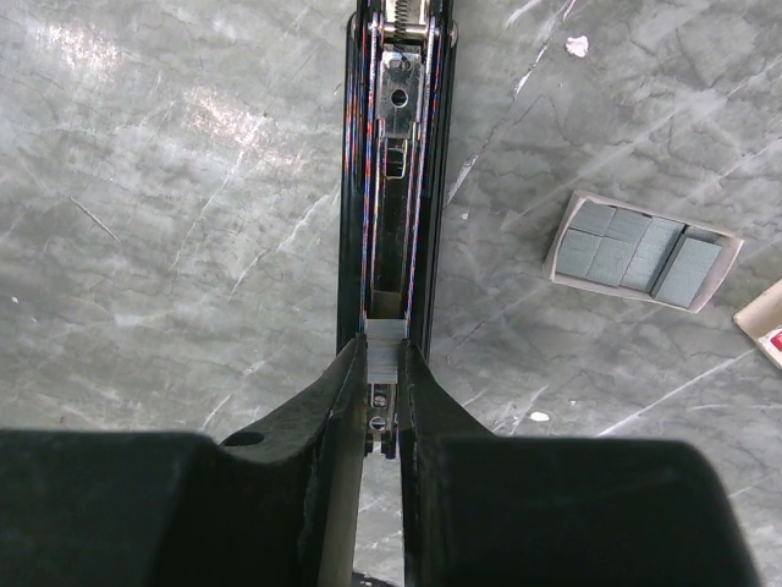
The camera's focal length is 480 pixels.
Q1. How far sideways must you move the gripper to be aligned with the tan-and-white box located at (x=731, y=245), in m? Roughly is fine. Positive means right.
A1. +0.12

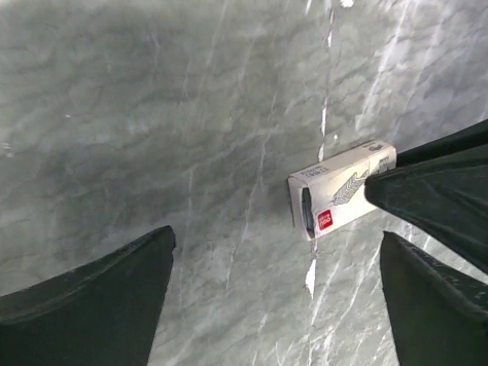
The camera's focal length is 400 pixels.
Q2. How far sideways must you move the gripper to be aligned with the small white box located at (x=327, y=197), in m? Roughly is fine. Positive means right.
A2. +0.02

